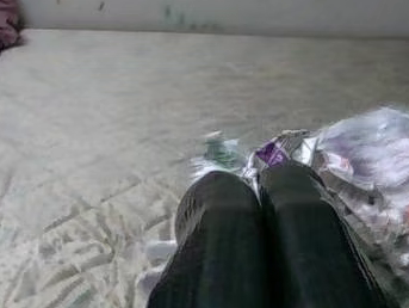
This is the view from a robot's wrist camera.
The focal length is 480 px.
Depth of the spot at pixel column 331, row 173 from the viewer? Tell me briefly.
About 11.6 cm.

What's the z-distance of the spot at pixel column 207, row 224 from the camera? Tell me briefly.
I'd say 7.1 cm.

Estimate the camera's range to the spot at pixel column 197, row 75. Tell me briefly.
Approximately 110.2 cm.

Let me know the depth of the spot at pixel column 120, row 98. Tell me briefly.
100.1 cm.

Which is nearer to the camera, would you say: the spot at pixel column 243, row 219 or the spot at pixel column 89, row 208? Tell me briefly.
That would be the spot at pixel column 243, row 219.

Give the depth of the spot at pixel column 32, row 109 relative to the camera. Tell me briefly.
That's 95.4 cm.

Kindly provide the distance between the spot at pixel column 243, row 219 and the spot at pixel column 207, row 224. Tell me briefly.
They're about 0.6 cm apart.

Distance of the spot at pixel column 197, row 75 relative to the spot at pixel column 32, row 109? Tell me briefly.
It comes to 36.4 cm.

